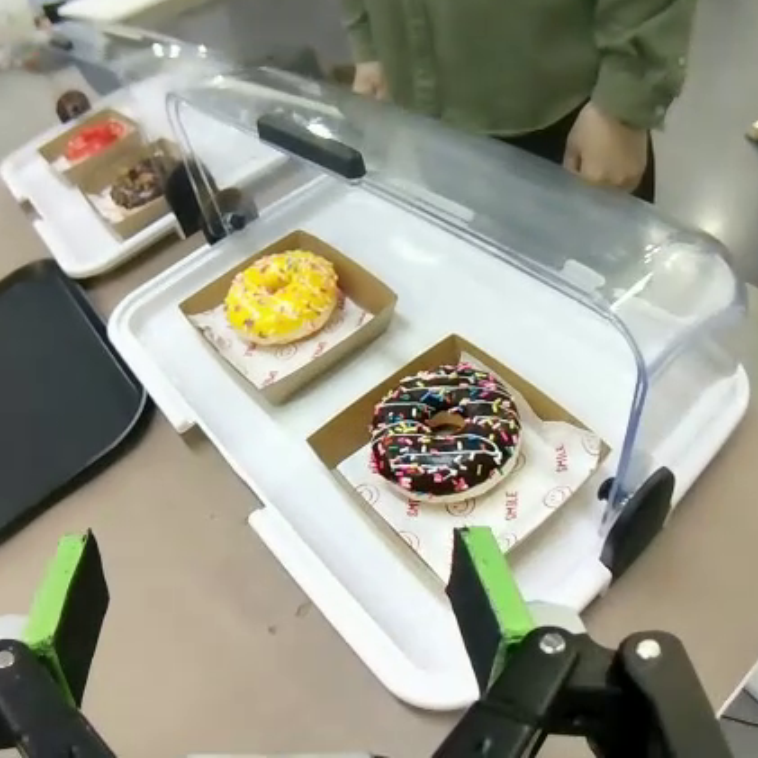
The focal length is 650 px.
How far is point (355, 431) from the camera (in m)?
0.42
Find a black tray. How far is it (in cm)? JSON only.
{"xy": [15, 398], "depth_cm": 56.3}
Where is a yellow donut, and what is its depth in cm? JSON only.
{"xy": [283, 297], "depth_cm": 50.2}
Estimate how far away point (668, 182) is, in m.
1.71
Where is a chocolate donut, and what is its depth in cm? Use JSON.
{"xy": [447, 429], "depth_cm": 38.0}
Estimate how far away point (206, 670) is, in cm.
35.3
